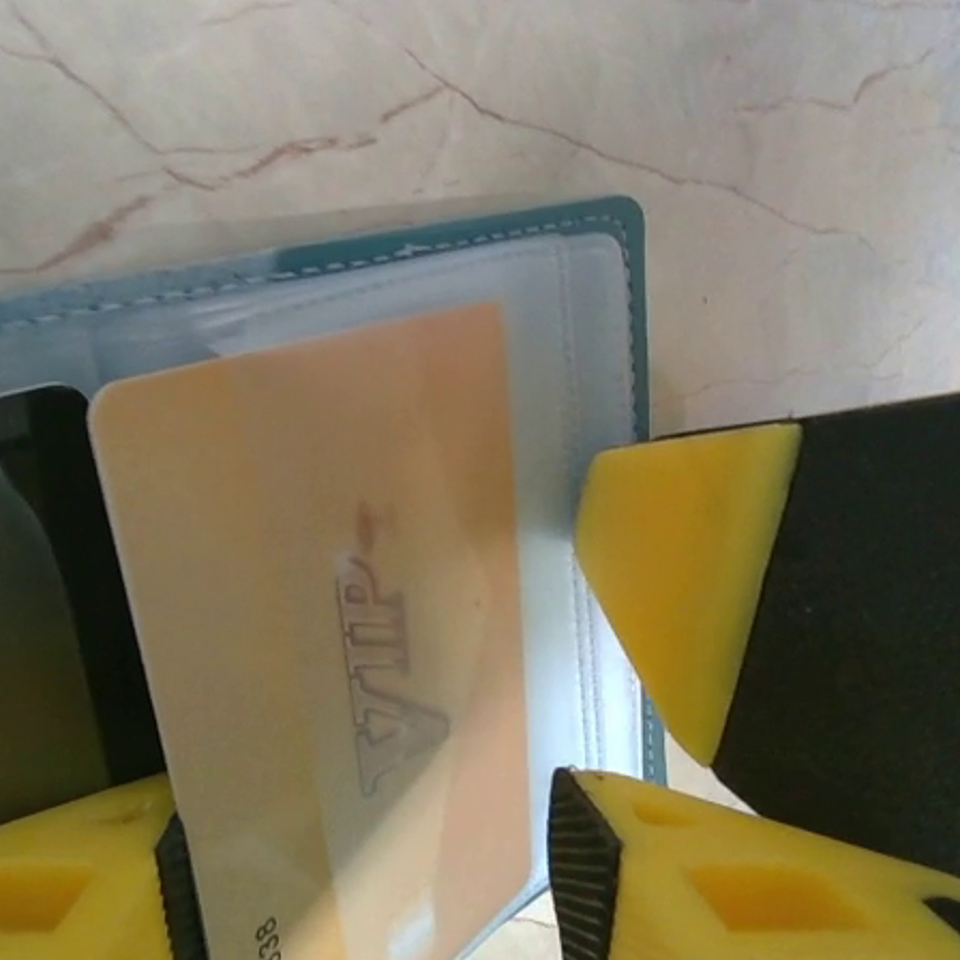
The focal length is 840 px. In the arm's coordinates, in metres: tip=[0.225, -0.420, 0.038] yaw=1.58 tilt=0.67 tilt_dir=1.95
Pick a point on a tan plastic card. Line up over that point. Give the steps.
Tan plastic card: pixel (333, 622)
Going straight down, the gripper lands at: (369, 796)
Offset right in the image ≈ -0.005 m
Offset up in the image ≈ 0.023 m
Image right, in the arm's axes = (cos(yaw), sin(yaw)) = (cos(1.58), sin(1.58)) = (-0.009, 1.000)
Image up, in the arm's axes = (-sin(yaw), cos(yaw)) = (-1.000, -0.009)
Move = offset right × image right + offset up × image up = -0.005 × (-0.009, 1.000) + 0.023 × (-1.000, -0.009) = (-0.023, -0.005) m
Goal = tip + move = (0.225, -0.420) + (-0.023, -0.005) = (0.202, -0.425) m
Length of the move = √((-0.023)² + (-0.005)²) = 0.024 m
Already lined up (within 0.02 m)? 0.024 ≥ 0.02, so no
